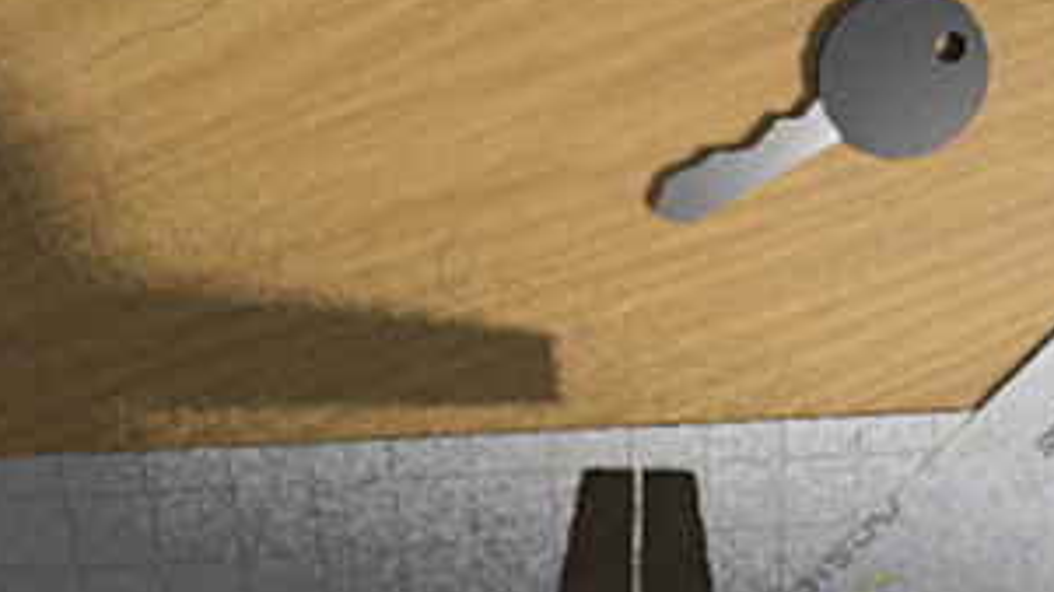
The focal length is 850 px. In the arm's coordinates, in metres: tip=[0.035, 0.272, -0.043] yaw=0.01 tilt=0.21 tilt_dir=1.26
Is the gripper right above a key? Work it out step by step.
Key: at (859, 96)
Spot straight below the gripper: (629, 409)
Error right in the image: about 0.028 m
Error up in the image: about 0.044 m
Image right, in the arm's axes = (cos(yaw), sin(yaw)) = (cos(0.01), sin(0.01)) = (1.000, 0.010)
Image up, in the arm's axes = (-sin(yaw), cos(yaw)) = (-0.010, 1.000)
Move = error right * image right + error up * image up = 0.028 * (1.000, 0.010) + 0.044 * (-0.010, 1.000) = (0.028, 0.044) m
Goal = tip + move = (0.035, 0.272) + (0.028, 0.044) = (0.063, 0.316) m
Length of the move = sqrt(0.028^2 + 0.044^2) = 0.052 m
Lined up (within 0.02 m)? 0.052 >= 0.02, so no
